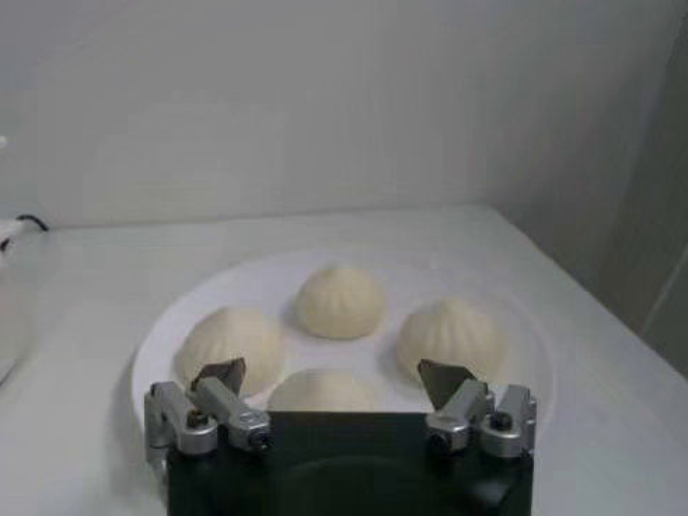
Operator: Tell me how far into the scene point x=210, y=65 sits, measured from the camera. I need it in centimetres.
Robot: 56.1
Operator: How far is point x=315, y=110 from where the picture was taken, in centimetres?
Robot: 59.9
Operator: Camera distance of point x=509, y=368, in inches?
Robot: 15.4
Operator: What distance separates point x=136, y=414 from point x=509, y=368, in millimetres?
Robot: 303
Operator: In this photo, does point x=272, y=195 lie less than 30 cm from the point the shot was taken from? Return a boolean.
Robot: False
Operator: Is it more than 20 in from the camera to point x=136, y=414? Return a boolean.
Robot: False
